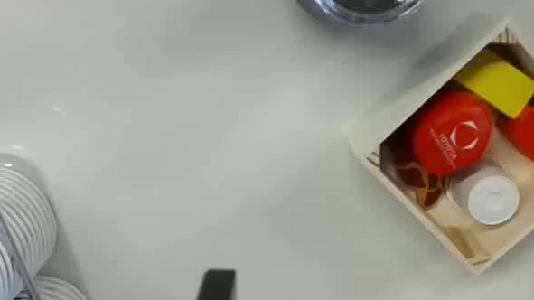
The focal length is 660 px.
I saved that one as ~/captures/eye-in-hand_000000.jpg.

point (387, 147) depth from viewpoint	50.3 cm.
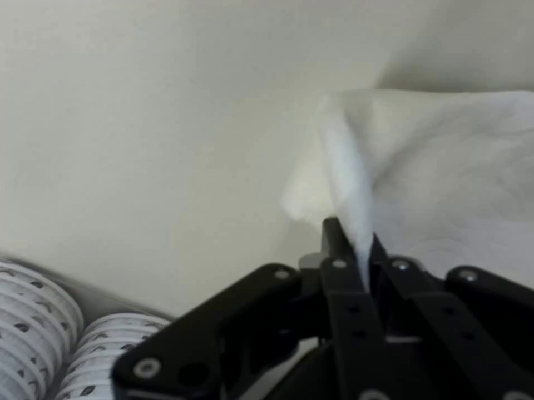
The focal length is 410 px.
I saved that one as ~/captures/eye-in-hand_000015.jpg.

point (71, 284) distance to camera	27.4 cm.
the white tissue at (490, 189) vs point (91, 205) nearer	The white tissue at (490, 189).
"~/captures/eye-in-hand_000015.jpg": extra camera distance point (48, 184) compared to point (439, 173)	6.1 cm.
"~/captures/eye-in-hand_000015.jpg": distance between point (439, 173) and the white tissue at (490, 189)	2.5 cm.
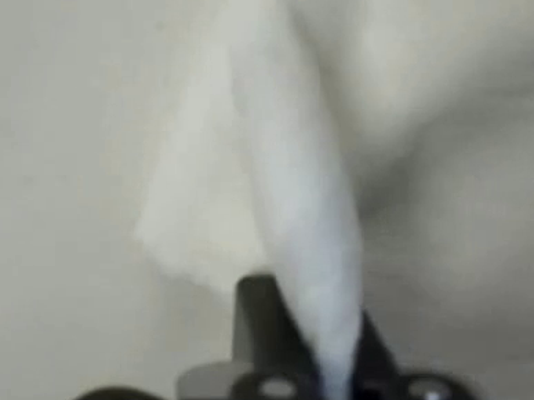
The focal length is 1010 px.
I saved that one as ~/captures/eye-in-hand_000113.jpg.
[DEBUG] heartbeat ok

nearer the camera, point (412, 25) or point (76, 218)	Point (412, 25).
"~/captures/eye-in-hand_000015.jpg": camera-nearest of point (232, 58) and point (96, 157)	Point (232, 58).
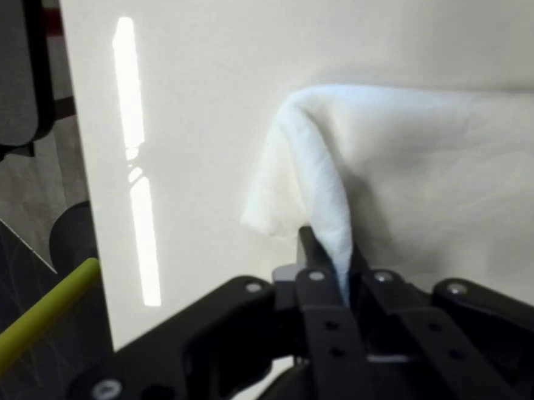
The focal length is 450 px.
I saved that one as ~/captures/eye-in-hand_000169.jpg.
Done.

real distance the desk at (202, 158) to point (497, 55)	10.8 cm.
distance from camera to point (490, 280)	17.4 cm.
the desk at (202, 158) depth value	18.0 cm.
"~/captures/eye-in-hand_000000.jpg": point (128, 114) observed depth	50.1 cm.
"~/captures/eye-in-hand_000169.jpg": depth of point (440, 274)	17.8 cm.
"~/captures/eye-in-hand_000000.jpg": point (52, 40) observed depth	48.7 cm.
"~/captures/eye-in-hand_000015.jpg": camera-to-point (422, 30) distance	17.5 cm.
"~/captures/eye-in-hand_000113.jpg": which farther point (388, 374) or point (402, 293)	Point (402, 293).
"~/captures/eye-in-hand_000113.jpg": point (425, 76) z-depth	16.8 cm.
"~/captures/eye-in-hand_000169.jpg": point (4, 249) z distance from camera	167.1 cm.
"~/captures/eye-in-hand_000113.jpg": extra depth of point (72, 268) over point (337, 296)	4.2 cm.
